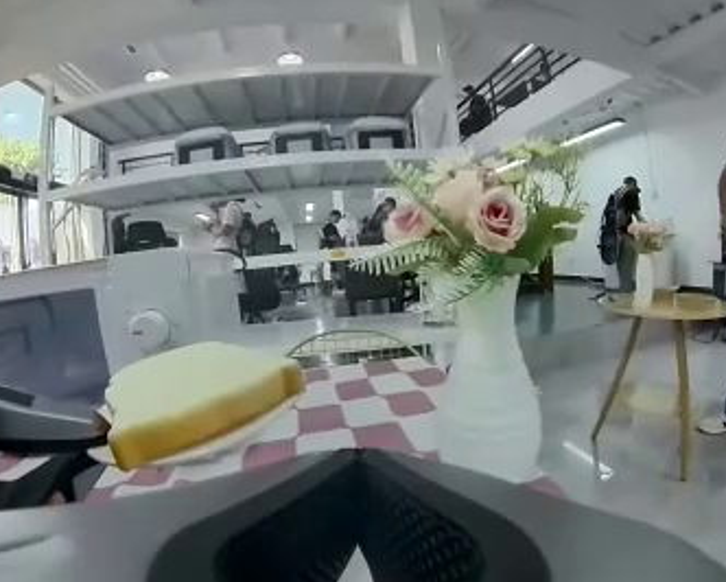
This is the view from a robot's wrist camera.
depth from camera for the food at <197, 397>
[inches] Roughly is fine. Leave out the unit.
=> 6
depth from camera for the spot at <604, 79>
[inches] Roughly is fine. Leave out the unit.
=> 110
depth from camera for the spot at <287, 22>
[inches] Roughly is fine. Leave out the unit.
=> 71
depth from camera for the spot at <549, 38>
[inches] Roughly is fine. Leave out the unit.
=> 81
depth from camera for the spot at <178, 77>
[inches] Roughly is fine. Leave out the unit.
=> 48
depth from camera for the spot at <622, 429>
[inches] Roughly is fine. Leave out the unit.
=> 59
